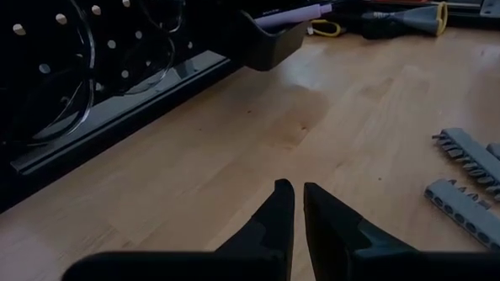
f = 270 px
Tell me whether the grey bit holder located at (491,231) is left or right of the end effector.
right

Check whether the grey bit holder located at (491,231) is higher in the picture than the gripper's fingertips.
no

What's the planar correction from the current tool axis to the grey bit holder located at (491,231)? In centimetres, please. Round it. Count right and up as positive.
[13, -5]

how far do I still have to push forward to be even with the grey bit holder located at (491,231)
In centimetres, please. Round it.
5

